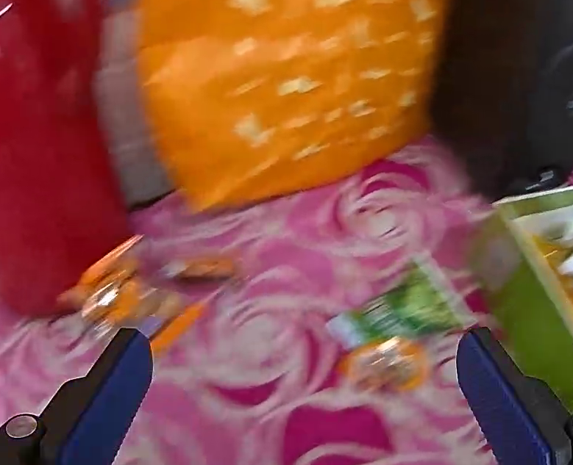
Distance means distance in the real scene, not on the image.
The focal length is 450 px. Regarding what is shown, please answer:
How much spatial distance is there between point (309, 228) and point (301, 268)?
37 millimetres

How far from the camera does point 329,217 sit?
349mm

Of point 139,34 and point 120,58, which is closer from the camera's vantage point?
point 139,34

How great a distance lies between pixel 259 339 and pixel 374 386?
7.9 cm

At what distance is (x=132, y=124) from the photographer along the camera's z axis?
14.19 inches

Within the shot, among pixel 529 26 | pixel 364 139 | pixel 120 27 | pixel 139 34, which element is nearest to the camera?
pixel 139 34

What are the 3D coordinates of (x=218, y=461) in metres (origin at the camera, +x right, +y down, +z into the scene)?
(-0.039, 0.129, 0.230)

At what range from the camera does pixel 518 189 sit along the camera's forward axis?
35.3 centimetres

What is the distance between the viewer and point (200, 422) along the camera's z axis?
24.5cm

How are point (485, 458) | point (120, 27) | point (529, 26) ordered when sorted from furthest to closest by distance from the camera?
1. point (120, 27)
2. point (529, 26)
3. point (485, 458)

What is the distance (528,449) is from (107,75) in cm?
35.0

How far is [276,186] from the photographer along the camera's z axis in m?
0.328

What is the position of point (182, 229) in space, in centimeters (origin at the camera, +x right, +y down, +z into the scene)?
(-8.1, -0.2, 34.4)

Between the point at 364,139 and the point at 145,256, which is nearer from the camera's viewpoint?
the point at 145,256

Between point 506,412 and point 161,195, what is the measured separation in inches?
13.46

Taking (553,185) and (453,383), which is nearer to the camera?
(453,383)

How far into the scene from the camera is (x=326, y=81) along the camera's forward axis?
11.77 inches

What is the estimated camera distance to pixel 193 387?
0.259 metres

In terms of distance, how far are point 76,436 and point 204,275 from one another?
238 mm

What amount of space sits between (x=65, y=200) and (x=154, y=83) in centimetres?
9.5

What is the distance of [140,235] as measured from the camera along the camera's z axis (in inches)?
13.53

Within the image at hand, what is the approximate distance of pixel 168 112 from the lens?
0.819ft

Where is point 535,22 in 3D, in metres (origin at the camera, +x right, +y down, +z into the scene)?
(0.169, -0.142, 0.250)
